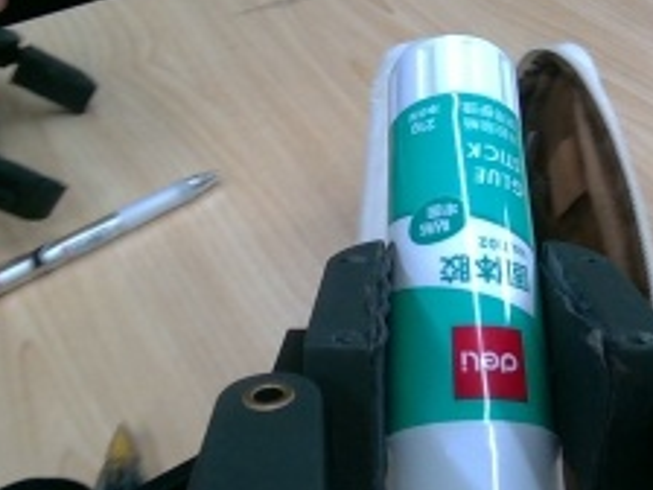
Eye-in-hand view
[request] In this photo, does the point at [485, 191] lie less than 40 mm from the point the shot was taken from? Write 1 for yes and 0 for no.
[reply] 0
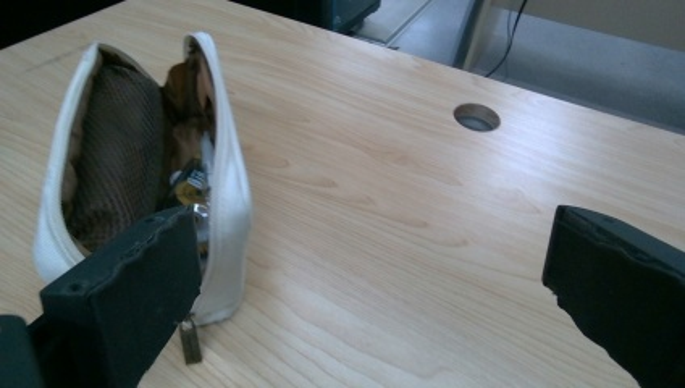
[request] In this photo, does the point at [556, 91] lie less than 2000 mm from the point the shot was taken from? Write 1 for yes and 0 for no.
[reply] 1
